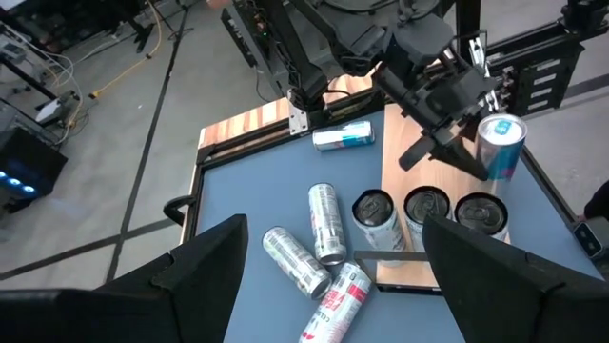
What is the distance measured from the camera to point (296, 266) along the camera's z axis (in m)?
0.553

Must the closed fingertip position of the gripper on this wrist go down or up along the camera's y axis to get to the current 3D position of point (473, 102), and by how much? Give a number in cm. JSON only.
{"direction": "up", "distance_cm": 10.7}

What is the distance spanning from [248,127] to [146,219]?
5.122 feet

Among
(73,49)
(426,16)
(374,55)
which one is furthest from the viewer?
(73,49)

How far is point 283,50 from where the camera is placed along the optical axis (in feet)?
2.043

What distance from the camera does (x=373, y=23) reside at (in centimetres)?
44.2

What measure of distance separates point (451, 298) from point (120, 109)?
3839mm

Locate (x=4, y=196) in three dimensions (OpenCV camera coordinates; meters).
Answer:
(-2.770, 0.204, 2.785)

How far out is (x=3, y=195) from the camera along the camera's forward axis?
9.091 feet

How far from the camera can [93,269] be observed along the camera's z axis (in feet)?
6.655

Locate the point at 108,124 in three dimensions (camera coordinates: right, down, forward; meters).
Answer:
(-2.069, -0.518, 3.165)

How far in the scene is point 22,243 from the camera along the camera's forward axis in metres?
2.503

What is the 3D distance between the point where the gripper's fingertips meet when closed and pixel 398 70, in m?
0.354

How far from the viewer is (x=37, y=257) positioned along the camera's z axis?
2326mm

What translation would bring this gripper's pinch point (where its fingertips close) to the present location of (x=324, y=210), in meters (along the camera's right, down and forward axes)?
(0.022, 0.050, 0.487)

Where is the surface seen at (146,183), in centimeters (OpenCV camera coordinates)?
(-122.5, 6.9, 232.4)

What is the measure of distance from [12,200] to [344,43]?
370.6 centimetres

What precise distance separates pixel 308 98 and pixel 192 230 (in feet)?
1.395

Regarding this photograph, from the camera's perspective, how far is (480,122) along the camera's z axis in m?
0.417

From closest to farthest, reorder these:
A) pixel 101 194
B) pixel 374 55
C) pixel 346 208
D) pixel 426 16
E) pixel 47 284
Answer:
pixel 426 16 → pixel 374 55 → pixel 346 208 → pixel 47 284 → pixel 101 194

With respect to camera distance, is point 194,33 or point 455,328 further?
point 194,33

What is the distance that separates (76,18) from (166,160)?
2958 mm

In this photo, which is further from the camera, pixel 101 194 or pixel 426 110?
pixel 101 194

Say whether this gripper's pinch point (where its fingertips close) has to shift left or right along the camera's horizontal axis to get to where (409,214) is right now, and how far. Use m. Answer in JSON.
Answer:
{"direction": "right", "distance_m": 0.114}

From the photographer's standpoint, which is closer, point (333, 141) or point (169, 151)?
point (333, 141)

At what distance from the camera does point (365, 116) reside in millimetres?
774

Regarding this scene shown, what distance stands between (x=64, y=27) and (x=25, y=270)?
10.416 ft
